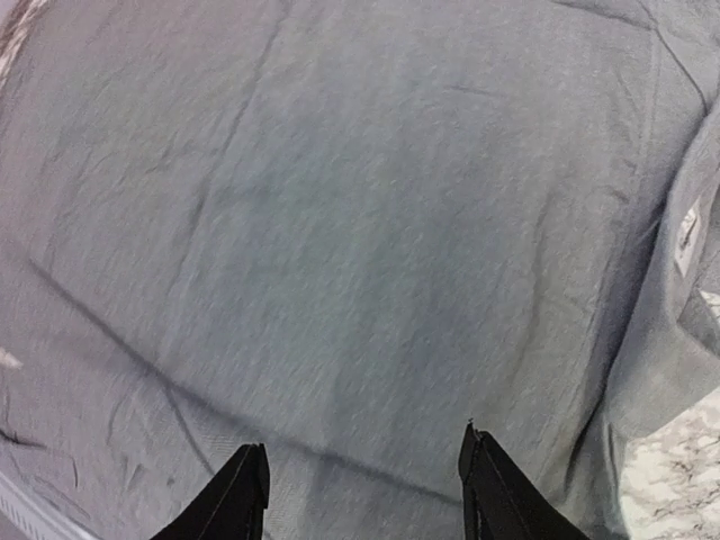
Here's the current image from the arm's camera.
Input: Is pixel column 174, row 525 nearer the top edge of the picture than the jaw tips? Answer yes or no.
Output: no
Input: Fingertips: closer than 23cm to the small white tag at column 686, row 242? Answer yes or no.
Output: yes
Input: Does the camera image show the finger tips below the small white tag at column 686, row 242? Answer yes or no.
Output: yes
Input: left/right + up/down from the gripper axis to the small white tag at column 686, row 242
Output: right 16.2cm and up 3.8cm
